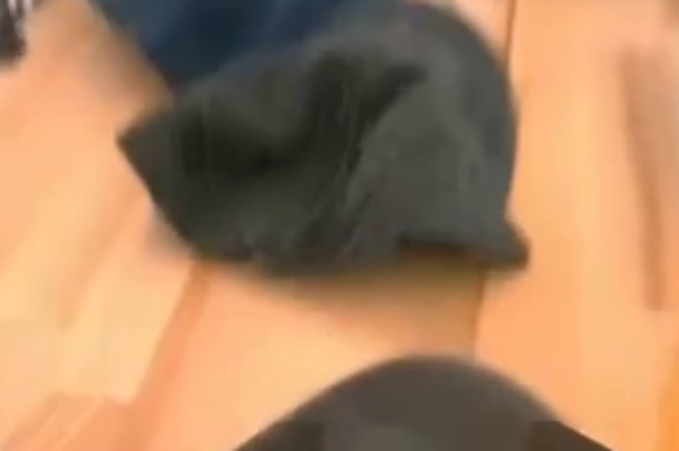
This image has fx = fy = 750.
Question: If I'm looking through this camera, how far away is the grey hat at pixel (325, 162) (inches)?
Answer: About 14.0 inches from the camera.

Question: Along whichever side is longest, how long is the grey hat at pixel (325, 162) (inches)?
Answer: I make the grey hat at pixel (325, 162) about 7.3 inches.

